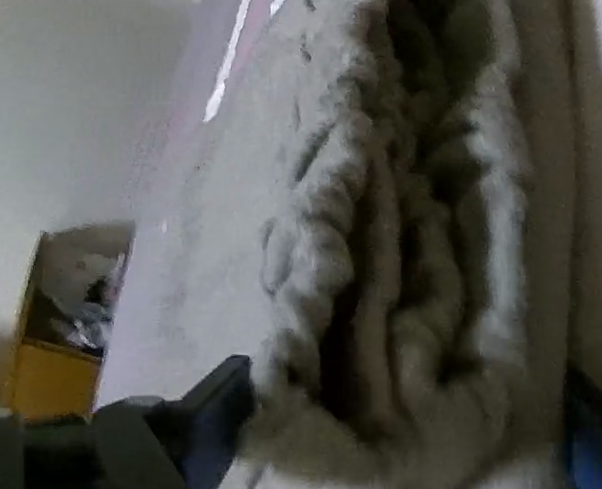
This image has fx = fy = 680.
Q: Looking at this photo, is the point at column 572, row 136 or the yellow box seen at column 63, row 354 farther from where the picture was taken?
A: The yellow box seen at column 63, row 354
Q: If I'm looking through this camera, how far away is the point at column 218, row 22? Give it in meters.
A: Approximately 0.781 m
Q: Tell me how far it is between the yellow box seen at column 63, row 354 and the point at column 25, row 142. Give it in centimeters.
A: Approximately 78.9 cm
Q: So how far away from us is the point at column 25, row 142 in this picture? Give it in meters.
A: Approximately 2.065 m
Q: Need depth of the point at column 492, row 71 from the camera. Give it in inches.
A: Approximately 5.6 in
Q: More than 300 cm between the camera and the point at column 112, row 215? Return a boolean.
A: False
